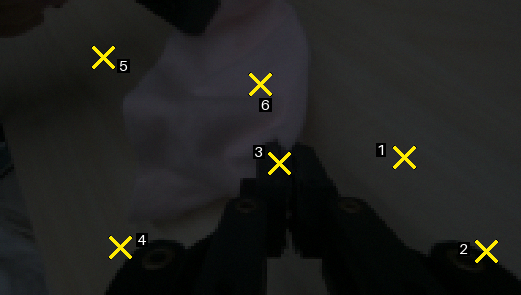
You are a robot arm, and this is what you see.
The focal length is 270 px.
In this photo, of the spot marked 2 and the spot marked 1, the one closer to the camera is the spot marked 2.
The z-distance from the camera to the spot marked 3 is eight centimetres.
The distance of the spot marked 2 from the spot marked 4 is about seventeen centimetres.
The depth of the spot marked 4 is fourteen centimetres.
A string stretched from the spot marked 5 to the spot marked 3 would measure twenty centimetres.
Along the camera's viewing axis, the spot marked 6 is eleven centimetres out.
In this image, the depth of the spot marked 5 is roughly twenty-two centimetres.
